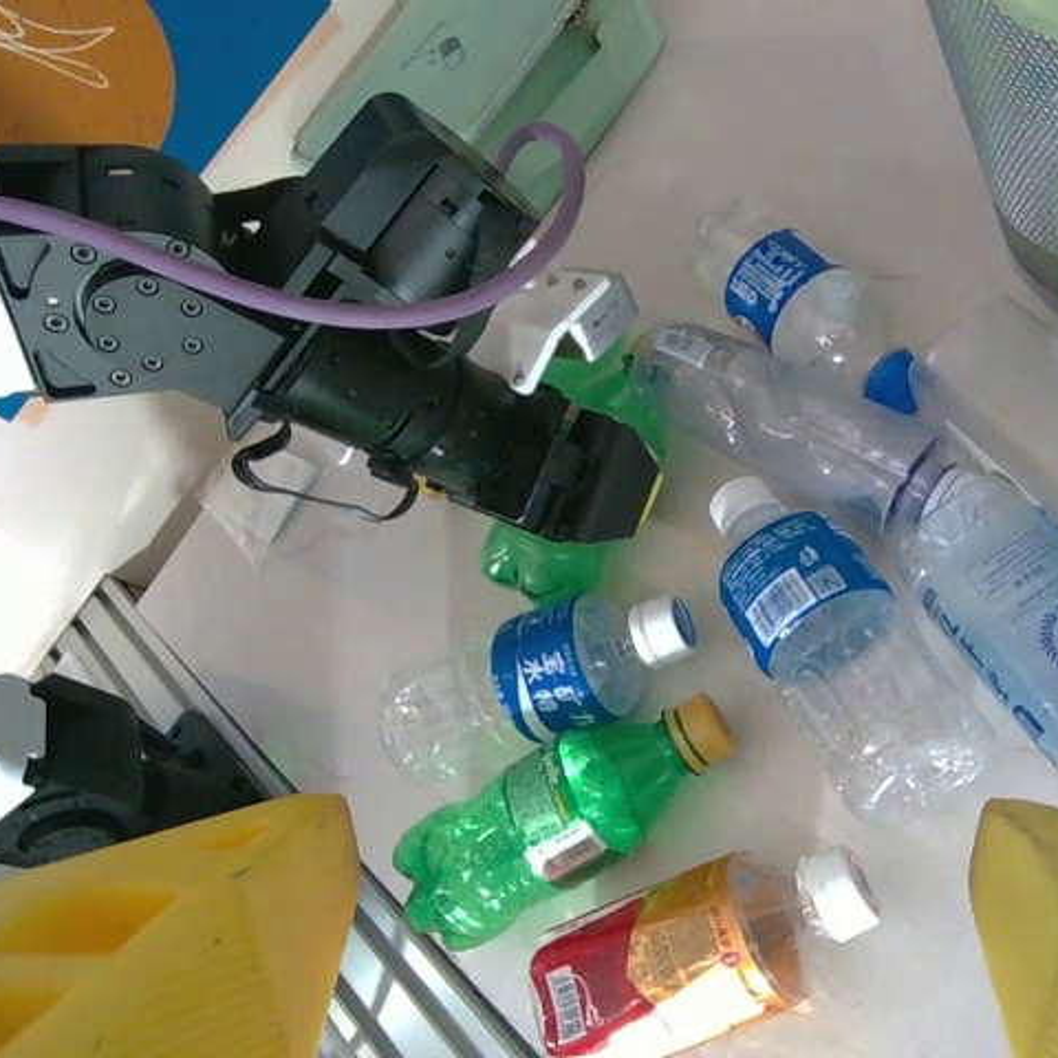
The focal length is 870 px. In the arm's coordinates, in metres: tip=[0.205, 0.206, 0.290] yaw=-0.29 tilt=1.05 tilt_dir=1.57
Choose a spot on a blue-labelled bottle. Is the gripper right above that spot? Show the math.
Blue-labelled bottle: pixel (565, 666)
Spot straight below the gripper: (1008, 963)
Offset right in the image ≈ -0.159 m
Offset up in the image ≈ 0.119 m
Image right, in the arm's axes = (cos(yaw), sin(yaw)) = (cos(-0.29), sin(-0.29)) = (0.958, -0.286)
Image up, in the arm's axes = (-sin(yaw), cos(yaw)) = (0.286, 0.958)
Move = offset right × image right + offset up × image up = -0.159 × (0.958, -0.286) + 0.119 × (0.286, 0.958) = (-0.118, 0.159) m
Goal = tip + move = (0.205, 0.206) + (-0.118, 0.159) = (0.087, 0.365) m
Distance to move = √((-0.118)² + 0.159²) = 0.198 m
Lined up (within 0.02 m)? 0.198 ≥ 0.02, so no
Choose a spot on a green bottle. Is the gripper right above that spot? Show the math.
Green bottle: pixel (571, 810)
Spot straight below the gripper: (1008, 963)
Offset right in the image ≈ -0.154 m
Offset up in the image ≈ 0.056 m
Image right, in the arm's axes = (cos(yaw), sin(yaw)) = (cos(-0.29), sin(-0.29)) = (0.958, -0.286)
Image up, in the arm's axes = (-sin(yaw), cos(yaw)) = (0.286, 0.958)
Move = offset right × image right + offset up × image up = -0.154 × (0.958, -0.286) + 0.056 × (0.286, 0.958) = (-0.132, 0.098) m
Goal = tip + move = (0.205, 0.206) + (-0.132, 0.098) = (0.073, 0.304) m
Distance to move = √((-0.132)² + 0.098²) = 0.164 m
Lined up (within 0.02 m)? 0.164 ≥ 0.02, so no
